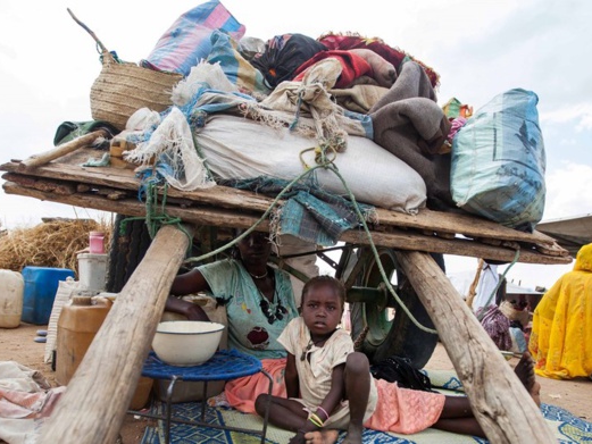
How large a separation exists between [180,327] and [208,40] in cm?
255

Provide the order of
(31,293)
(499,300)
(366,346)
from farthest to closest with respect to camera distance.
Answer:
(499,300), (31,293), (366,346)

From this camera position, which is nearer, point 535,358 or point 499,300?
point 535,358

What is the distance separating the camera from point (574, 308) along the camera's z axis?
5624 millimetres

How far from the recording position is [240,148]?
92.7 inches

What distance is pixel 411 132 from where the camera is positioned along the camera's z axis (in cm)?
263

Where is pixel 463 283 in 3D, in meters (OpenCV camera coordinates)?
(5.65, 2.07, 15.48)

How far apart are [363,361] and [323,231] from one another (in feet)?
2.04

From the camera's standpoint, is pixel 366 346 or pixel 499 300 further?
pixel 499 300

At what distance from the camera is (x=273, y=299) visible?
3140 millimetres

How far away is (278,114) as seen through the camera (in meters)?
2.44

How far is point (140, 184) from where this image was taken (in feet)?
6.86

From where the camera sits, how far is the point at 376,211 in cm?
234

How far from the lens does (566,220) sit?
7.43 m

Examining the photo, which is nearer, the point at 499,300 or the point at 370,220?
the point at 370,220

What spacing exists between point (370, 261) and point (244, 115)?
2.09 metres

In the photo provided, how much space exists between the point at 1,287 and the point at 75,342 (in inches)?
151

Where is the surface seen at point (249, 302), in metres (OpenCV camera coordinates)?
(-0.29, 0.51, 2.98)

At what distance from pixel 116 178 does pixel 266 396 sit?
1.27 meters

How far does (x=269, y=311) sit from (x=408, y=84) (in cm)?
165

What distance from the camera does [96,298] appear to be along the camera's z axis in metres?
2.62

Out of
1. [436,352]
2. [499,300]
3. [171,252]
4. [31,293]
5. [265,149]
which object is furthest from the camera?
[499,300]

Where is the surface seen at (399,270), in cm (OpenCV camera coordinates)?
(88, 41, 390)
